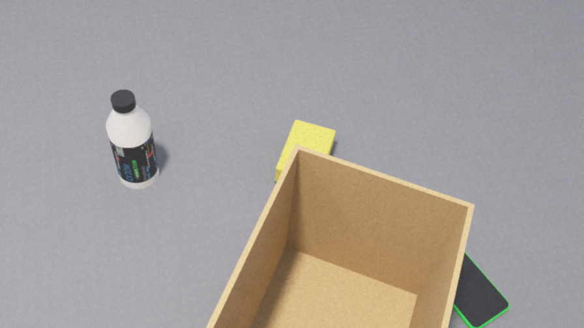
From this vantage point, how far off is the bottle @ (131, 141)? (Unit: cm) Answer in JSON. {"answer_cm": 77.2}
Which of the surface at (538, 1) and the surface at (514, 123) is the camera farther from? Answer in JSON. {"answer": "surface at (538, 1)"}
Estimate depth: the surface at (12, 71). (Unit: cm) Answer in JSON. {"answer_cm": 97.8}
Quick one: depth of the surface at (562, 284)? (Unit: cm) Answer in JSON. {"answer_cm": 81.7}
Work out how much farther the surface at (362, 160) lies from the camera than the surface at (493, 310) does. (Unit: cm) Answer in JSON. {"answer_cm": 14.5}
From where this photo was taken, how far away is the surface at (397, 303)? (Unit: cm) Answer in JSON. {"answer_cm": 77.7}
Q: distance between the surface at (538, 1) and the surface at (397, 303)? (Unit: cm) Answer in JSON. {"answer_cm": 76.2}
